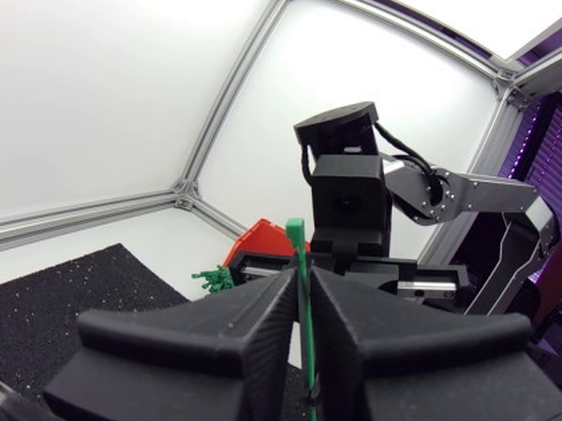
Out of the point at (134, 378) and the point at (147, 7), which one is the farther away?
The point at (147, 7).

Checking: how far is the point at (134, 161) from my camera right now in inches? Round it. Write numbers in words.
Twenty-six inches.

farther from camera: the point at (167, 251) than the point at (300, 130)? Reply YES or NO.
YES.

